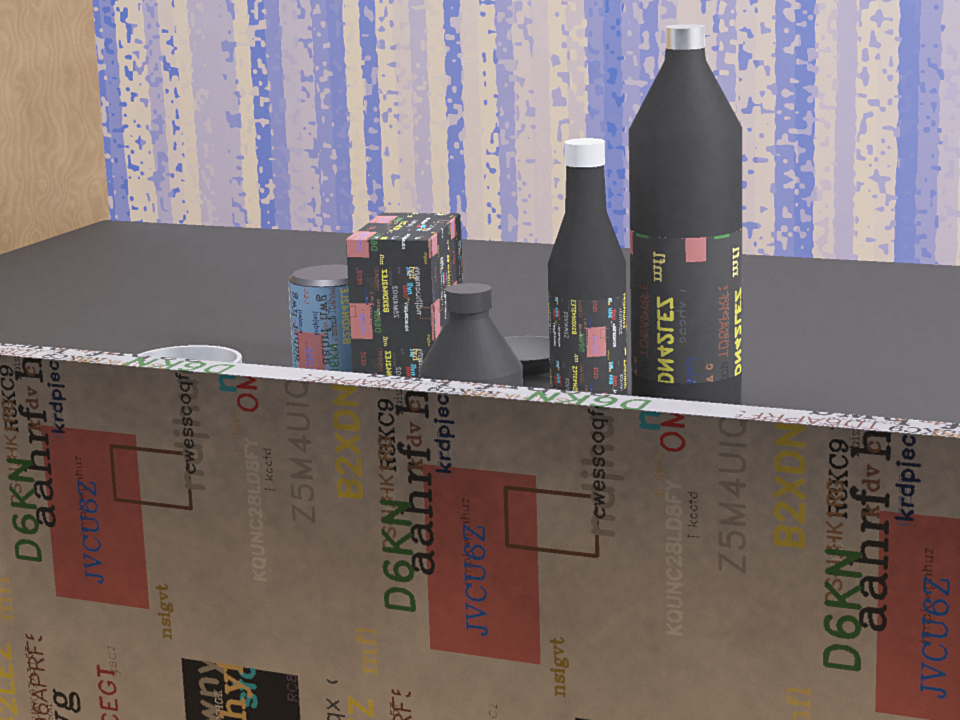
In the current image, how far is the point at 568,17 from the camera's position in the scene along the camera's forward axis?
155.50 inches

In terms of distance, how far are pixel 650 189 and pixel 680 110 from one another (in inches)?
2.53

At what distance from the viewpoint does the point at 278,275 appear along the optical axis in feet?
7.086

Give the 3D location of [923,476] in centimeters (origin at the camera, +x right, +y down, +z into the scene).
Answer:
(18.9, 5.0, 84.4)

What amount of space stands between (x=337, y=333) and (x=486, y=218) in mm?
2592

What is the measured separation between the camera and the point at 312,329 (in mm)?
1571

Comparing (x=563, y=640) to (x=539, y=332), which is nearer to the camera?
(x=563, y=640)

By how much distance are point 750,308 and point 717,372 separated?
1.353 feet

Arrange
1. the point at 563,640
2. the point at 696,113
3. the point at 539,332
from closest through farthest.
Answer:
1. the point at 563,640
2. the point at 696,113
3. the point at 539,332

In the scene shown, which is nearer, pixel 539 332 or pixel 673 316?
pixel 673 316

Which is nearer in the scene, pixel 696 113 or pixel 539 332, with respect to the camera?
pixel 696 113

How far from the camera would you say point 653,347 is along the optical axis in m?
1.546

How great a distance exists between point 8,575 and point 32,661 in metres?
0.049

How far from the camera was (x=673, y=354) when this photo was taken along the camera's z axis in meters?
1.538

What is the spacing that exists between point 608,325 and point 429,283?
0.141 meters

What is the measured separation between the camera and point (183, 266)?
2.221 meters

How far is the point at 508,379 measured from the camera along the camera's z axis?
1275 millimetres

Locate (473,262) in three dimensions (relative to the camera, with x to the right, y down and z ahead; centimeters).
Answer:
(-0.7, -10.8, 219.4)

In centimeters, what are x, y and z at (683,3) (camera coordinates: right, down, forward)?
(39.4, -69.0, 383.4)

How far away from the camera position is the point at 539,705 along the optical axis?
0.946m

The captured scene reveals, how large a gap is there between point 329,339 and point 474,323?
1.038 ft

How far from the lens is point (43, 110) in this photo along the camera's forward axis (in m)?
2.377

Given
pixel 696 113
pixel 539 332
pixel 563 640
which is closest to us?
pixel 563 640
